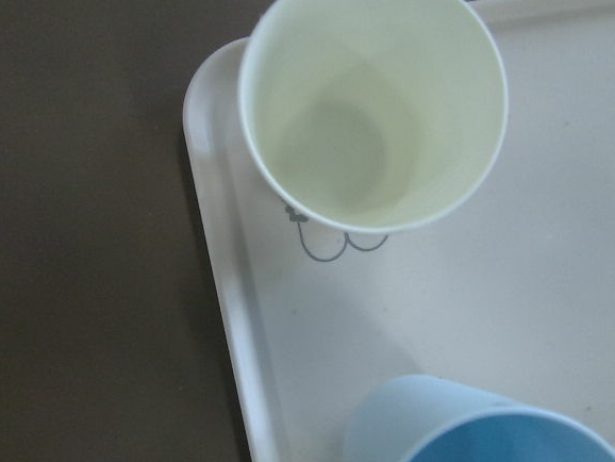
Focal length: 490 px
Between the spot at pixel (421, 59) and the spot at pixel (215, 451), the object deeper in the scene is the spot at pixel (215, 451).
